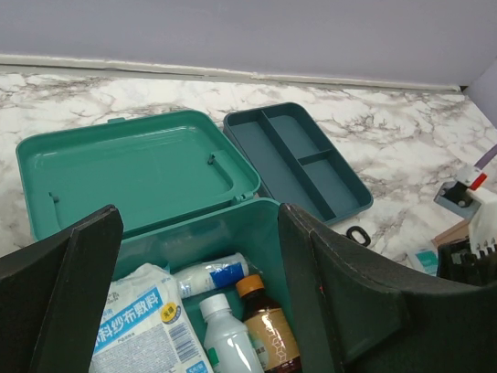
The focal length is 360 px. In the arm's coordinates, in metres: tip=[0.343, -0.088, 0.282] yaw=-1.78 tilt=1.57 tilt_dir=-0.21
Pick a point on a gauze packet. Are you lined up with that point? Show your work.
Gauze packet: pixel (144, 332)
Spot straight below the gripper: (151, 337)
Gap right in the image: about -0.007 m
Gap up in the image: about 0.004 m
Image right, in the arm's axes = (cos(yaw), sin(yaw)) = (cos(-1.78), sin(-1.78)) = (-0.208, -0.978)
Image up, in the arm's axes = (-sin(yaw), cos(yaw)) = (0.978, -0.208)
Move = gap right * image right + gap up * image up = -0.007 * (-0.208, -0.978) + 0.004 * (0.978, -0.208) = (0.005, 0.006) m
Goal = tip + move = (0.343, -0.088) + (0.005, 0.006) = (0.348, -0.082) m
Distance to move = sqrt(0.005^2 + 0.006^2) = 0.008 m
Lined up (within 0.02 m)? 0.008 < 0.02, so yes
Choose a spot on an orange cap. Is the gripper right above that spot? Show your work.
Orange cap: pixel (249, 285)
Spot straight below the gripper: (151, 337)
Gap right in the image: about 0.099 m
Gap up in the image: about 0.066 m
Image right, in the arm's axes = (cos(yaw), sin(yaw)) = (cos(-1.78), sin(-1.78)) = (-0.208, -0.978)
Image up, in the arm's axes = (-sin(yaw), cos(yaw)) = (0.978, -0.208)
Move = gap right * image right + gap up * image up = 0.099 * (-0.208, -0.978) + 0.066 * (0.978, -0.208) = (0.044, -0.111) m
Goal = tip + move = (0.343, -0.088) + (0.044, -0.111) = (0.387, -0.199) m
Distance to move = sqrt(0.044^2 + (-0.111)^2) = 0.119 m
Lined up (within 0.02 m)? 0.119 >= 0.02, so no
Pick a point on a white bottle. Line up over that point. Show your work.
White bottle: pixel (227, 341)
Spot straight below the gripper: (151, 337)
Gap right in the image: about 0.072 m
Gap up in the image: about 0.008 m
Image right, in the arm's axes = (cos(yaw), sin(yaw)) = (cos(-1.78), sin(-1.78)) = (-0.208, -0.978)
Image up, in the arm's axes = (-sin(yaw), cos(yaw)) = (0.978, -0.208)
Move = gap right * image right + gap up * image up = 0.072 * (-0.208, -0.978) + 0.008 * (0.978, -0.208) = (-0.007, -0.072) m
Goal = tip + move = (0.343, -0.088) + (-0.007, -0.072) = (0.336, -0.160) m
Distance to move = sqrt((-0.007)^2 + (-0.072)^2) = 0.072 m
Already lined up (within 0.02 m)? 0.072 >= 0.02, so no
